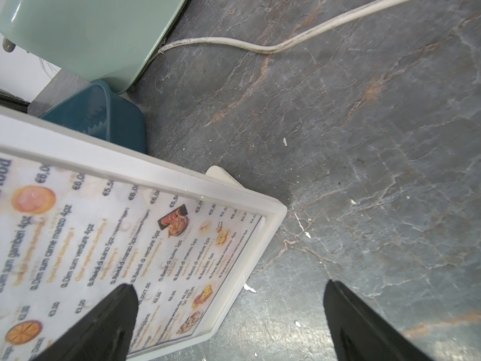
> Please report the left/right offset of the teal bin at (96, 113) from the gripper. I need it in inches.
9.6 inches to the left
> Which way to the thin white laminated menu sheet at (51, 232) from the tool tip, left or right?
Left
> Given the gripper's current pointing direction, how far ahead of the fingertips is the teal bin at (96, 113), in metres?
0.316 metres
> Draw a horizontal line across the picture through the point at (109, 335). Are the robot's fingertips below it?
No
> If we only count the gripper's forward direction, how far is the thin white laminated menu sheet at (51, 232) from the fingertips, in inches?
0.6 inches
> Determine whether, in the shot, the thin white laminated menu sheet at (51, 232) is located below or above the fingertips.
Above
